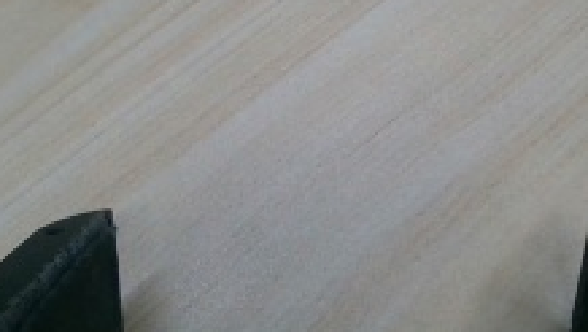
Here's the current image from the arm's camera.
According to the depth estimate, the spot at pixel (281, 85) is 5.4 in from the camera.
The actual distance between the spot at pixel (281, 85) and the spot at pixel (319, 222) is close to 1.4 in.
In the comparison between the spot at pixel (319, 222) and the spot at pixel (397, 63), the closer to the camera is the spot at pixel (319, 222).
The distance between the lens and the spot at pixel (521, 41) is 5.7 in.
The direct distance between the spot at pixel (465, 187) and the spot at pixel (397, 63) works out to 1.4 in.
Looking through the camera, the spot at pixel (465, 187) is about 4.9 in away.
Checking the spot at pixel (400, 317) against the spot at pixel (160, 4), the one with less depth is the spot at pixel (400, 317).
